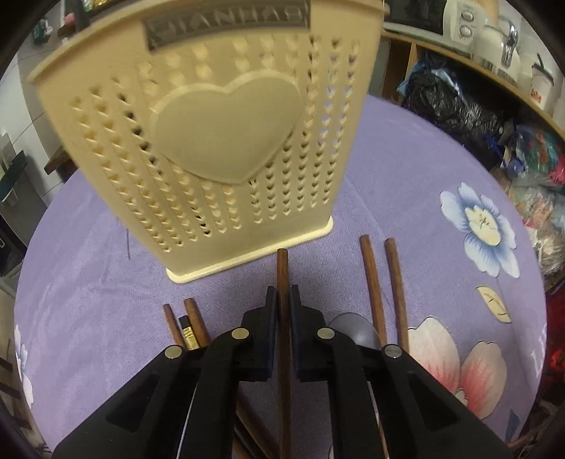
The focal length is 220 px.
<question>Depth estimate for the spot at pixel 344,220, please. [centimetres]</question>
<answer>~17.0 cm</answer>
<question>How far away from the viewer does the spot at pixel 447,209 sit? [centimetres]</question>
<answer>~18.0 cm</answer>
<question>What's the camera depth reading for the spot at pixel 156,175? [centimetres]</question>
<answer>~7.3 cm</answer>
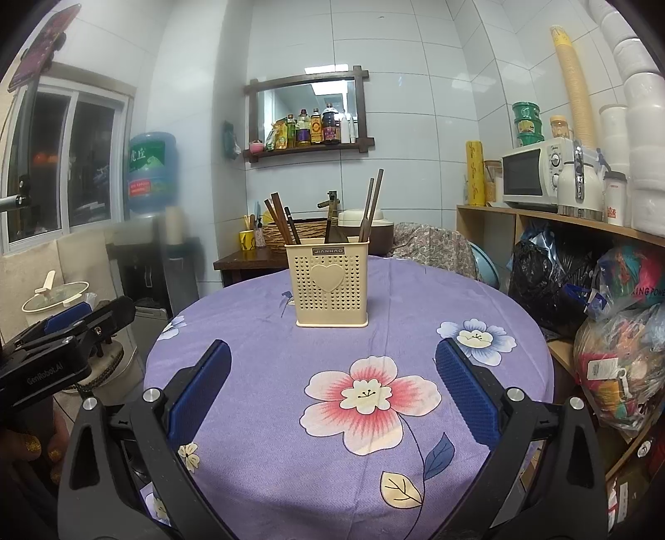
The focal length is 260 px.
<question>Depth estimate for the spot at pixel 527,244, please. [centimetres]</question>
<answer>~67.7 cm</answer>
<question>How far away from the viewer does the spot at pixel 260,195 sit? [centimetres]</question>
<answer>~146.0 cm</answer>
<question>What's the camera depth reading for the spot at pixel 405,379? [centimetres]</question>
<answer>~29.8 cm</answer>
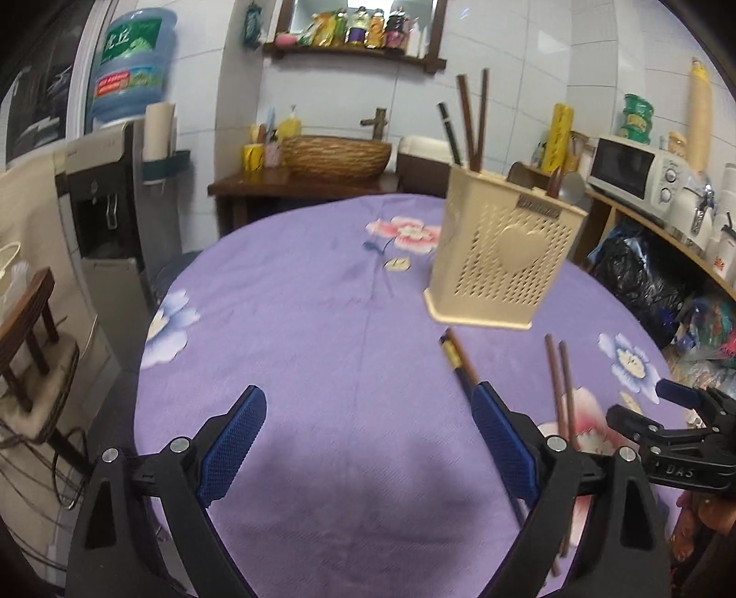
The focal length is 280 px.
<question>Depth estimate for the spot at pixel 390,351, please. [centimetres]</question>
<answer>~24.2 cm</answer>
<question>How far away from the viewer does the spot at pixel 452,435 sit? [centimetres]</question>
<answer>~18.1 cm</answer>
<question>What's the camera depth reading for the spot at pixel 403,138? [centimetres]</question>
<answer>~72.4 cm</answer>
